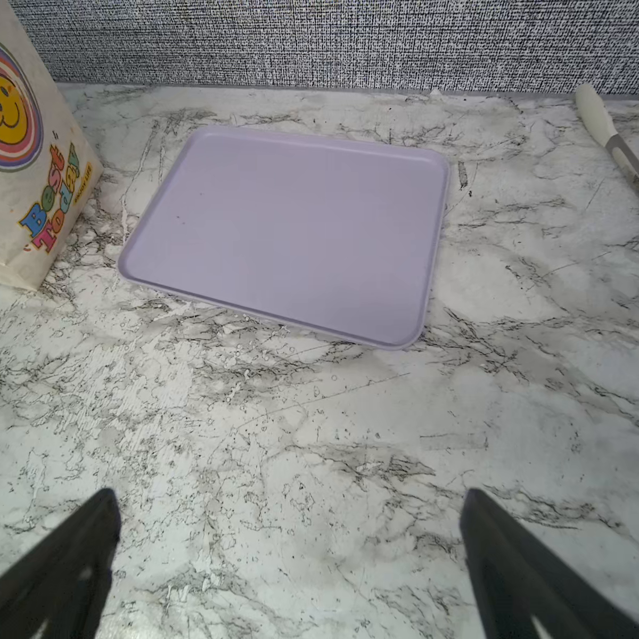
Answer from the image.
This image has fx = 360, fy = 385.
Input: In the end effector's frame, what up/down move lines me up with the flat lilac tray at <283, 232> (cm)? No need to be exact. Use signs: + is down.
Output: 4
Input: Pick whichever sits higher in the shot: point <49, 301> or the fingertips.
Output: point <49, 301>
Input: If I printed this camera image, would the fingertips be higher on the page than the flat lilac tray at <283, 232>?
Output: no
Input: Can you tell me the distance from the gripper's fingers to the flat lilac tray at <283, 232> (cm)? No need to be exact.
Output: 39
